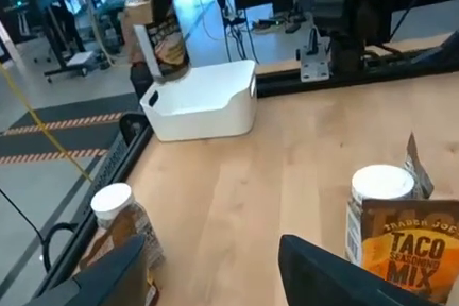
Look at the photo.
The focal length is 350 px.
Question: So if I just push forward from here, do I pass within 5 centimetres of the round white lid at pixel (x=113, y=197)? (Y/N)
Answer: N.

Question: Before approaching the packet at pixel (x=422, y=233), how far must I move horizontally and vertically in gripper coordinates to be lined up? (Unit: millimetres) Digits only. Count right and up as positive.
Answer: (164, -56)

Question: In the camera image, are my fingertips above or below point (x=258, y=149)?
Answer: Below.

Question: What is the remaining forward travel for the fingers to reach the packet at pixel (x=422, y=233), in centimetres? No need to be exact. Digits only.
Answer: 13

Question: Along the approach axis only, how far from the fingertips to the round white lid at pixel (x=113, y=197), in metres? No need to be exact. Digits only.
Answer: 0.24

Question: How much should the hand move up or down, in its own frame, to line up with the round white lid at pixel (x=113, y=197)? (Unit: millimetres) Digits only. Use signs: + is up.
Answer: -69

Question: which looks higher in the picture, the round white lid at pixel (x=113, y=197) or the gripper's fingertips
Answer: The round white lid at pixel (x=113, y=197).

